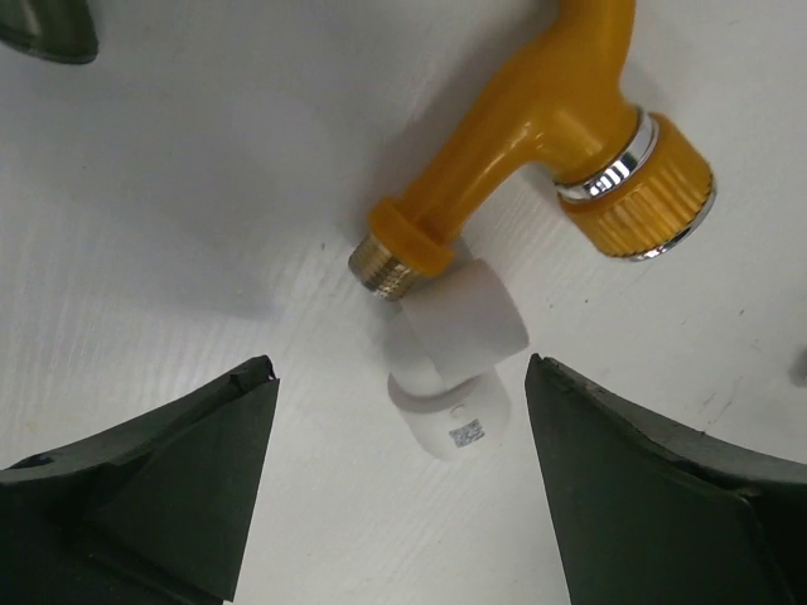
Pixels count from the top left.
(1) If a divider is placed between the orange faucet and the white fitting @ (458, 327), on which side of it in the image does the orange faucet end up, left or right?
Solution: right
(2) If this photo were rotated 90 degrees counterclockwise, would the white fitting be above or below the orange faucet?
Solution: below
